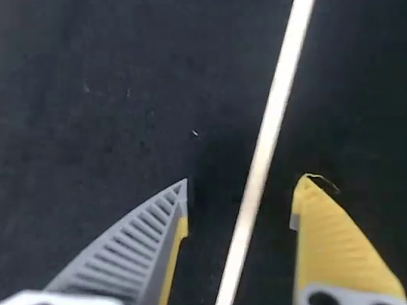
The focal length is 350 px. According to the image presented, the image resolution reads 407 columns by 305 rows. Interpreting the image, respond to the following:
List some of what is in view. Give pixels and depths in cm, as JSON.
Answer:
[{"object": "single chopstick", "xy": [281, 86], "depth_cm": 11.8}]

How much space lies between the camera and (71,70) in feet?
0.383

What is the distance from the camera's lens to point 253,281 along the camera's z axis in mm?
140

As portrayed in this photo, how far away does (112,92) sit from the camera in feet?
0.389

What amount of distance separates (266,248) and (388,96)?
0.229ft

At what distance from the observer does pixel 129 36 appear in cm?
11.3

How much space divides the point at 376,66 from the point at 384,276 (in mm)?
68

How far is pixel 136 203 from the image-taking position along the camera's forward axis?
0.130m

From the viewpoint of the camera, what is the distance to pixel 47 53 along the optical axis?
0.115 metres

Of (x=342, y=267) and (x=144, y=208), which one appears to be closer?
(x=342, y=267)

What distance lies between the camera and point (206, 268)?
0.136 m

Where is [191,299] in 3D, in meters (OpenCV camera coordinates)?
(-0.004, 0.057, 0.140)

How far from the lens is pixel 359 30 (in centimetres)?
11.3

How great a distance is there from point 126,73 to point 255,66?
0.141ft

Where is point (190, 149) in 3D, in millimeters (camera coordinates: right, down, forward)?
(-5, -1, 124)

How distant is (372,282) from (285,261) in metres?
0.057
